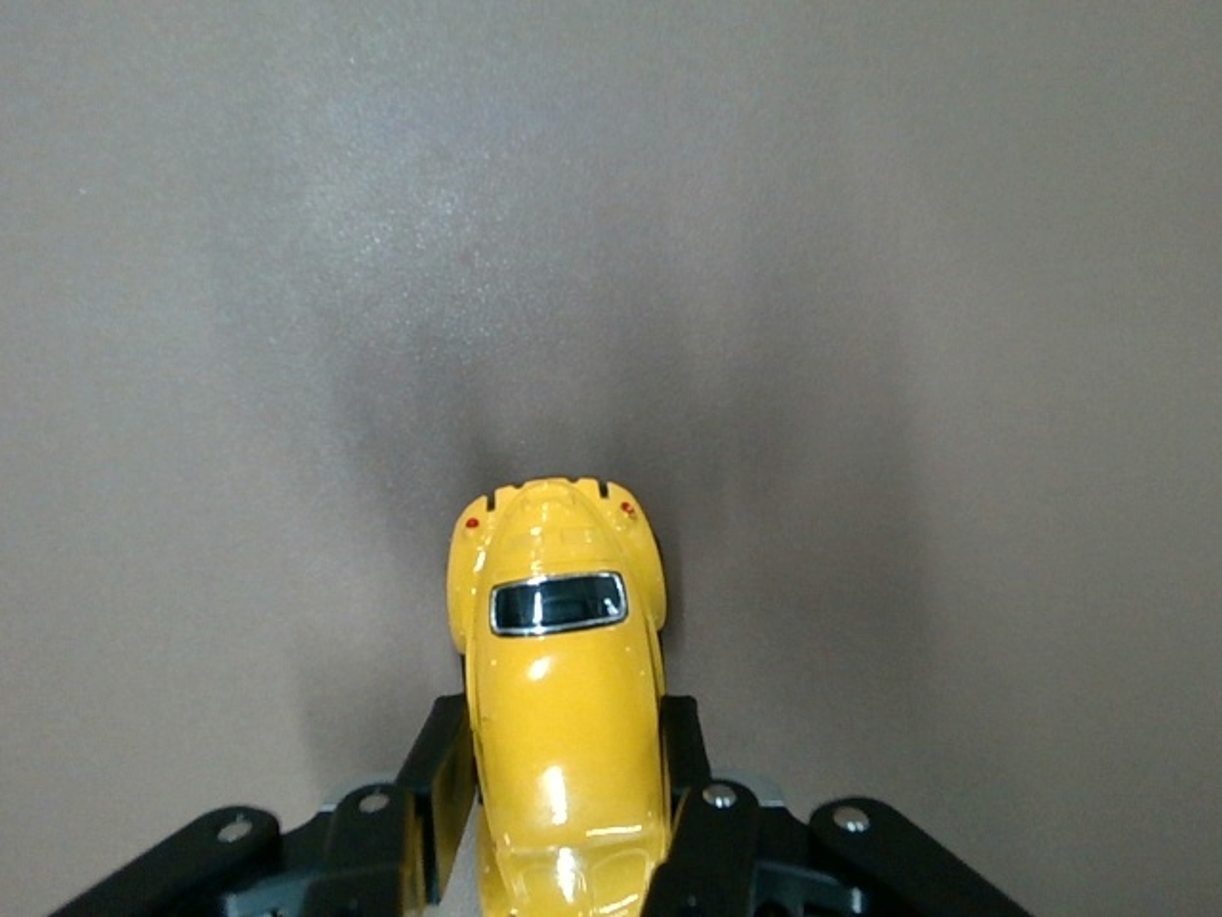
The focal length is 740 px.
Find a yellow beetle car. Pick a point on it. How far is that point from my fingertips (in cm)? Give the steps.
Where the fingertips would meet: pixel (566, 730), depth ≈ 16.4 cm
Yellow beetle car: pixel (554, 583), depth ≈ 14.7 cm
Ahead = object depth − fingertip depth = 14.7 − 16.4 = -1.7 cm
Right of the fingertips ≈ -0.1 cm
Down from the fingertips ≈ -3.5 cm
Total distance = √(ahead² + right² + down²) = √((-1.7)² + (-0.1)² + (-3.5)²) = 3.9 cm
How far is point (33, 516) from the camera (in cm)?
16.3
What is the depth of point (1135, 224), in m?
0.178
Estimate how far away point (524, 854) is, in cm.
13.5
